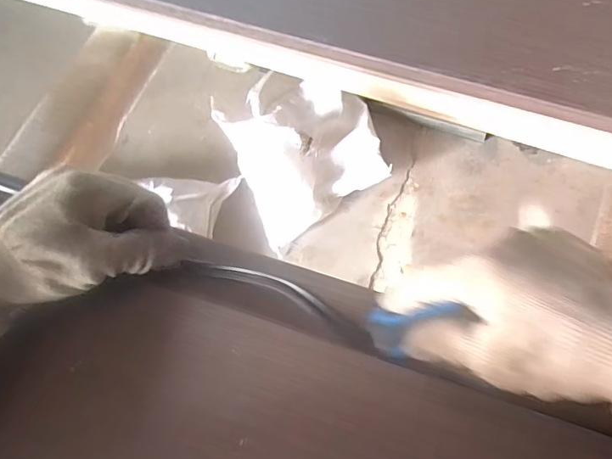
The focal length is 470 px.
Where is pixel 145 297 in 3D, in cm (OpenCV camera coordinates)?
(-9.5, 4.1, 29.9)

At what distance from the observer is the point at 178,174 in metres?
1.501

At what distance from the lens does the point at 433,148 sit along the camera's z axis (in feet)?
4.795

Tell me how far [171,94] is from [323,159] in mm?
550

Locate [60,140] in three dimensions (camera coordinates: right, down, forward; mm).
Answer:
(-213, -78, 451)

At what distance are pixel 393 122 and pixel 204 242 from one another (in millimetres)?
1288

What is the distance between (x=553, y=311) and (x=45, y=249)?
25.1 centimetres

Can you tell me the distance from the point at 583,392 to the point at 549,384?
0.014 metres

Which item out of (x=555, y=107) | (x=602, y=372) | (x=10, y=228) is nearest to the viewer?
(x=602, y=372)

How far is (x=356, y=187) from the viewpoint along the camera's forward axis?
1.361 metres

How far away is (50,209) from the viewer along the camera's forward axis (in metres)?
0.272

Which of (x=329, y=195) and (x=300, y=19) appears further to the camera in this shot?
(x=329, y=195)

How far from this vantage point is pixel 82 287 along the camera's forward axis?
28.1cm

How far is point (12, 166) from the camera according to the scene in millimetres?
445

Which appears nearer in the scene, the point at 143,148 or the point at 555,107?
the point at 555,107

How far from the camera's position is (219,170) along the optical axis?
1566mm

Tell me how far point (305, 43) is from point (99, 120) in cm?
22.4

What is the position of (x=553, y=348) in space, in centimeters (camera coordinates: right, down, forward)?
(10.8, 5.2, 19.5)

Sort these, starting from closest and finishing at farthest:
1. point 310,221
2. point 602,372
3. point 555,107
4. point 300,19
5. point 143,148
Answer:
point 602,372 < point 555,107 < point 300,19 < point 310,221 < point 143,148

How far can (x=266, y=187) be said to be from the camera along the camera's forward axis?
1368mm

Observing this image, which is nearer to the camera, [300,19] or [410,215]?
[300,19]

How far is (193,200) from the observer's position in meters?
1.341

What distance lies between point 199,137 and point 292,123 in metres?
0.304
